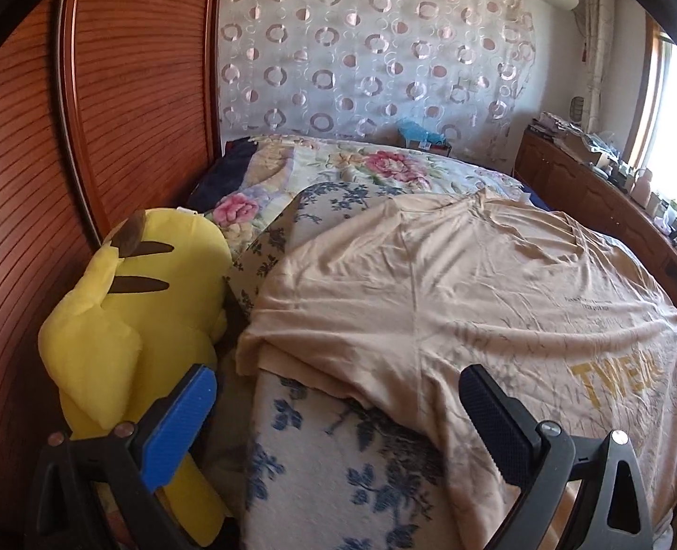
**Question:** What's the z-distance of the beige T-shirt seen at (459, 300) from the camera? (Use N/A if it's out of view.)
**Answer:** 21.7 centimeters

**Question:** Locate a floral quilt with one point. (Use N/A if it's out of view.)
**Answer:** (379, 164)

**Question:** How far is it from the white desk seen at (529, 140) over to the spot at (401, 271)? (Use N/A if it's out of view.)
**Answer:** N/A

**Question:** camera to the spot at (385, 396) distance pls
**Answer:** 14.3 centimeters

**Question:** How much distance lies between the yellow plush toy seen at (138, 310) and the spot at (428, 343), point to point? (Use N/A if it's out of view.)
**Answer:** 31.4 centimeters

